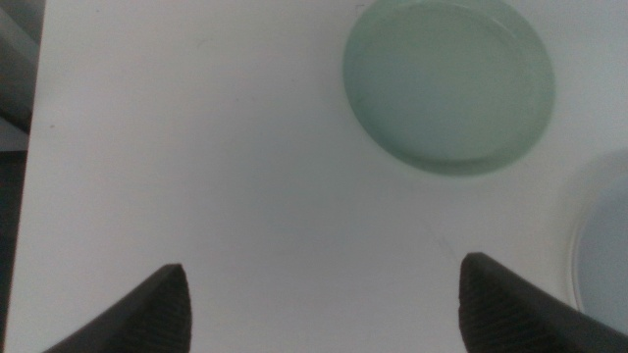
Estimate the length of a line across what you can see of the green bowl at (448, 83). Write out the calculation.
True size ≈ 18.9 cm
Edge pixels: (345, 87), (553, 87)
Size in the image = 553 − 345 = 208 px
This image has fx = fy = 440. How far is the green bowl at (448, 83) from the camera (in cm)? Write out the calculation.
Depth = focal length × true size ÷ size in the image = 440 × 18.9 ÷ 208 = 40.0 cm
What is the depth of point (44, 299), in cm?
33.9
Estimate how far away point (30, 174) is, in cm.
36.8
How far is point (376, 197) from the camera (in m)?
0.372
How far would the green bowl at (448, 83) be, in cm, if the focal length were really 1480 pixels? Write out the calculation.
Depth = focal length × true size ÷ size in the image = 1480 × 18.9 ÷ 208 = 134.5 cm
